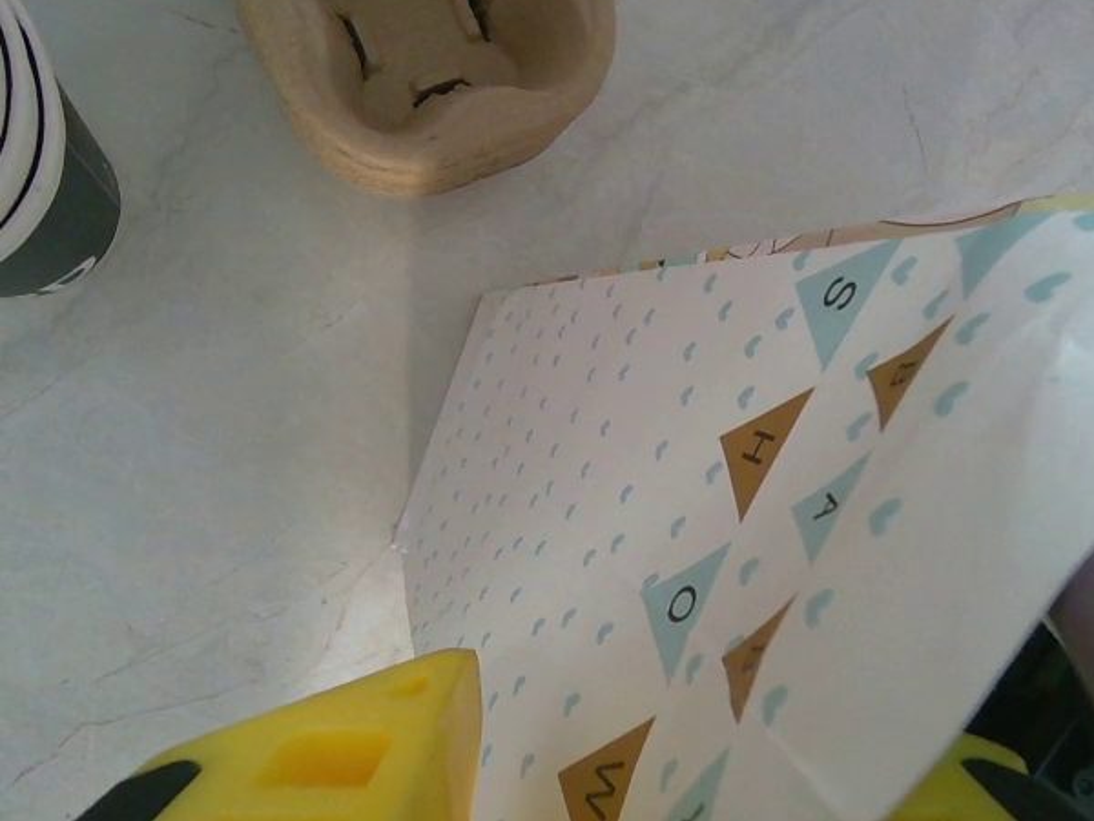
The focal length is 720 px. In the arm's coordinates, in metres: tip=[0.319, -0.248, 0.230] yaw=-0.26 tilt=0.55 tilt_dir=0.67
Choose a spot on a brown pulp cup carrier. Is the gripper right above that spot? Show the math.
Brown pulp cup carrier: pixel (423, 84)
Where the gripper would land: (399, 495)
Offset right in the image ~ 0.005 m
Offset up in the image ~ 0.147 m
Image right, in the arm's axes = (cos(yaw), sin(yaw)) = (cos(-0.26), sin(-0.26)) = (0.966, -0.257)
Image up, in the arm's axes = (-sin(yaw), cos(yaw)) = (0.257, 0.966)
Move = offset right * image right + offset up * image up = 0.005 * (0.966, -0.257) + 0.147 * (0.257, 0.966) = (0.043, 0.141) m
Target = tip + move = (0.319, -0.248) + (0.043, 0.141) = (0.362, -0.107) m
Length of the move = sqrt(0.043**2 + 0.141**2) = 0.147 m
Lined up (within 0.02 m)? 0.147 >= 0.02, so no
